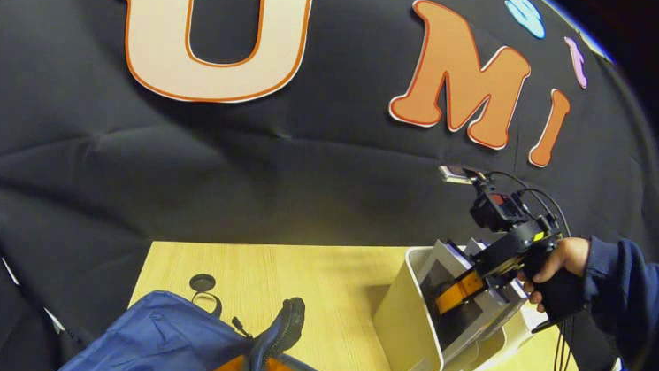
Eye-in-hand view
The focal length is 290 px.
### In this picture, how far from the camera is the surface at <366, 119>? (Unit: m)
0.511

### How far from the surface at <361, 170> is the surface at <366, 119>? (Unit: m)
0.123

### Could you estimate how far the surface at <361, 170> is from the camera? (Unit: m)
0.580

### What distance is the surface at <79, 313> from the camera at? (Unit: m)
0.461

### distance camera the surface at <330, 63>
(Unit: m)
0.432

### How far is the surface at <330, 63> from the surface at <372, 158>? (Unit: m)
0.225

